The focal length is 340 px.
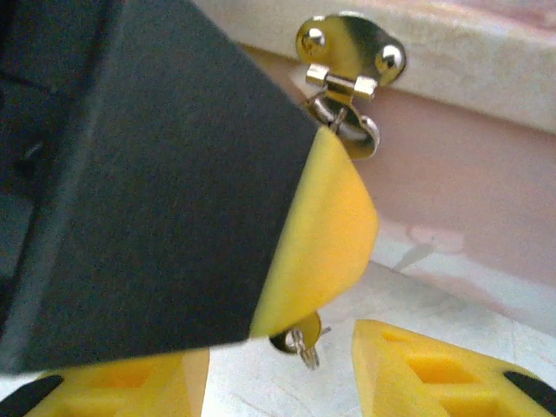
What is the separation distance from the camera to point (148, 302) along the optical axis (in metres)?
0.049

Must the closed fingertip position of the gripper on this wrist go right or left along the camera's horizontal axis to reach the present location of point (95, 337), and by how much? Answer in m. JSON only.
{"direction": "left", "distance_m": 0.026}

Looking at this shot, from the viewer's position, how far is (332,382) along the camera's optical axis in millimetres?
186

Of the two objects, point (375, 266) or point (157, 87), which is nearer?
point (157, 87)

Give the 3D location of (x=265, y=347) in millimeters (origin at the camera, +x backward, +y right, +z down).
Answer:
(-196, -5, 80)

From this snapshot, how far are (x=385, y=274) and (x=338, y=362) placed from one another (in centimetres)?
5.5

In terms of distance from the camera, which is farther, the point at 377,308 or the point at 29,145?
the point at 377,308

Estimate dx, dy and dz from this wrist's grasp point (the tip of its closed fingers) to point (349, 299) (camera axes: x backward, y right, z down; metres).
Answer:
(-0.102, 0.042, 0.016)

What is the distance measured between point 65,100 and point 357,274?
0.064 metres

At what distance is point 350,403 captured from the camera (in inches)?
7.15

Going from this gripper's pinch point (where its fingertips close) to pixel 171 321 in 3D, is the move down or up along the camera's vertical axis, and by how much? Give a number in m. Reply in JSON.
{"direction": "up", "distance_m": 0.019}

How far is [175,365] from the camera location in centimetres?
7.1

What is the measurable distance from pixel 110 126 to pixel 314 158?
0.098 ft

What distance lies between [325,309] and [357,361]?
105 millimetres

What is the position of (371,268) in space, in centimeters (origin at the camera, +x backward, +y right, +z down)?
(-19.7, 5.6, 3.4)

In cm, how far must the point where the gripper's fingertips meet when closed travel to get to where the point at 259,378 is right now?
11.7

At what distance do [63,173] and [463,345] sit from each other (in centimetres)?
20.1

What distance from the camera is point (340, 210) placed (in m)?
0.062

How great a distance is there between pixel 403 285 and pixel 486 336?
4.8 centimetres

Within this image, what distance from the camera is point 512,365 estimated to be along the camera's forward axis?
6.7 centimetres

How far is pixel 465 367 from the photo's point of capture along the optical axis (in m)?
0.067

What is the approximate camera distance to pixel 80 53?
0.148 ft

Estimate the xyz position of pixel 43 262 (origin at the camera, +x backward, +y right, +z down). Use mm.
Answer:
(-44, -30, 7)

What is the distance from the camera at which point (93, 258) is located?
45 mm

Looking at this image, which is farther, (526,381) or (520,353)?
(520,353)
